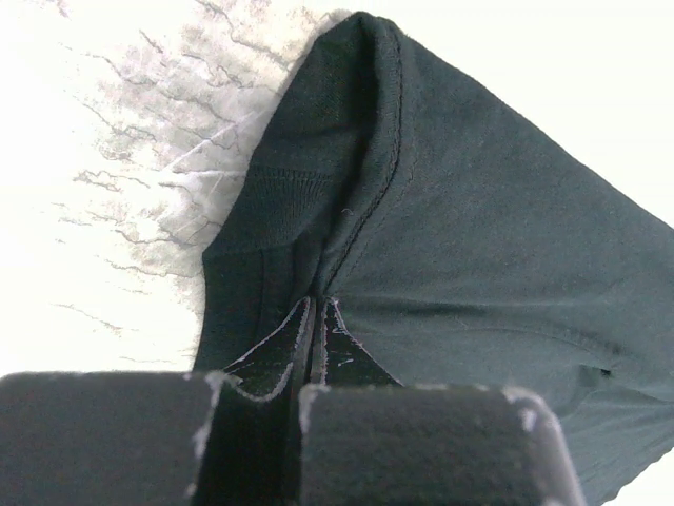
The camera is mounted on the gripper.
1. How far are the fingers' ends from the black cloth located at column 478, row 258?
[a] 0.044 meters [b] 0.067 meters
b
